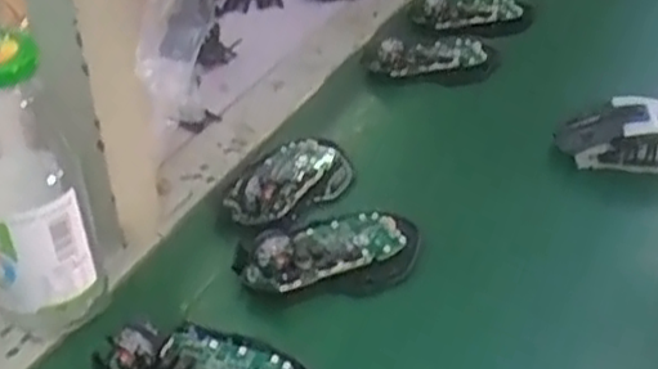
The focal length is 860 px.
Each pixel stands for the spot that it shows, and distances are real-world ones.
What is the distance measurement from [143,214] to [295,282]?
11.4 cm

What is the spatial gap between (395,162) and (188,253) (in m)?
0.216

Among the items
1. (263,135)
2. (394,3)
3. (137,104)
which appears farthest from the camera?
(394,3)

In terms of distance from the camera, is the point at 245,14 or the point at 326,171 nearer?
the point at 326,171

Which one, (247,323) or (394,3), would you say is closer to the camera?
(247,323)

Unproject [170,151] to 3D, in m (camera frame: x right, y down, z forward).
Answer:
(-0.115, -0.024, 0.631)

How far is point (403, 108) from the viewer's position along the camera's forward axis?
2.374 feet

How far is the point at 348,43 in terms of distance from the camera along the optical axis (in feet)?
2.617

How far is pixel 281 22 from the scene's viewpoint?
856mm

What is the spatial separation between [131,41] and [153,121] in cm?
5.9

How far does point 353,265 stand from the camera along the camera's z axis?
1.725 ft

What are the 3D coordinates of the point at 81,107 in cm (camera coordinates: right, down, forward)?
(-13.8, -4.3, 48.6)

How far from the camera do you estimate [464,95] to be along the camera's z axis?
711mm

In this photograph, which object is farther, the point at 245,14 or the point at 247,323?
the point at 245,14

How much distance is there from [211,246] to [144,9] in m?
0.180

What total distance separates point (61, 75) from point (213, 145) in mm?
195

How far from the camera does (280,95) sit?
0.715 metres

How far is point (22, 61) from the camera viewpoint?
16.59 inches

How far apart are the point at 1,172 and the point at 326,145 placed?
0.244 metres

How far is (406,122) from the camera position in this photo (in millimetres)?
718

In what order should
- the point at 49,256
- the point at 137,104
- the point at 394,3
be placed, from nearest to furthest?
the point at 49,256 < the point at 137,104 < the point at 394,3

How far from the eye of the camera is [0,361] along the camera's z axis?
0.479m

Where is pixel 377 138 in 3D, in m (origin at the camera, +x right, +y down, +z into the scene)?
(0.040, -0.038, 0.702)
